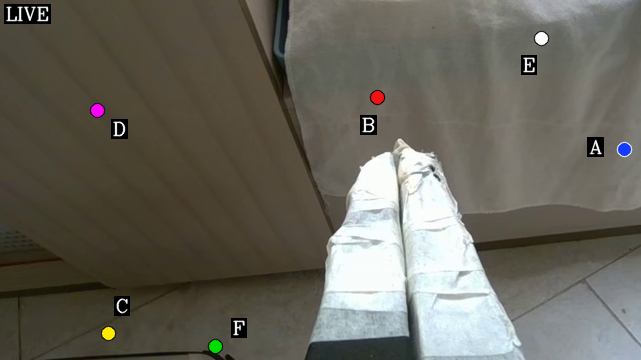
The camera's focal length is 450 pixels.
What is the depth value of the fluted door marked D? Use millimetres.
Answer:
About 439 mm.
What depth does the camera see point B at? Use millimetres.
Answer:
About 430 mm.
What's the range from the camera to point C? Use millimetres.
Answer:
About 798 mm.
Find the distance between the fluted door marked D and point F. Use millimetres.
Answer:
About 455 mm.
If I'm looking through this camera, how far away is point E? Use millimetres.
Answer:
About 370 mm.
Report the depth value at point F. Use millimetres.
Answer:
About 738 mm.
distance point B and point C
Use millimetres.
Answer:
About 662 mm.
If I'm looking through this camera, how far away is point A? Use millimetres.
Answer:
About 463 mm.
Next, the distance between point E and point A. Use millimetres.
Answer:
About 196 mm.
